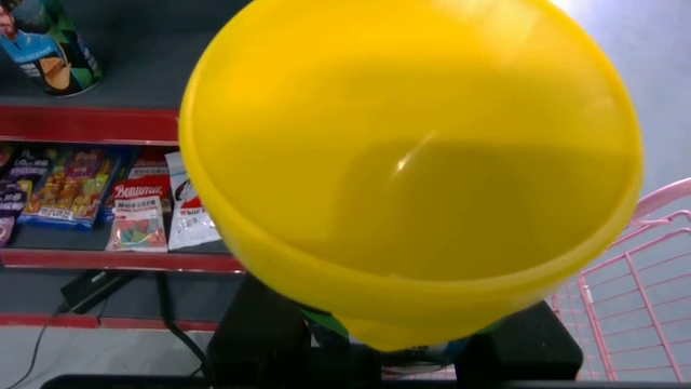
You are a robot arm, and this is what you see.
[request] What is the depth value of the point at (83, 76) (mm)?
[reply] 369 millimeters
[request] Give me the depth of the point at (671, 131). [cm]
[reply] 159.1 centimeters
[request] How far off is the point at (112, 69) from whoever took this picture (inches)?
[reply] 15.8 inches
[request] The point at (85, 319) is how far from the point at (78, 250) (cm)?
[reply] 46.1 centimeters
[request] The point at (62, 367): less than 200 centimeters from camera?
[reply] Yes
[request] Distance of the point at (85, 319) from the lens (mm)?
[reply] 1040 millimeters
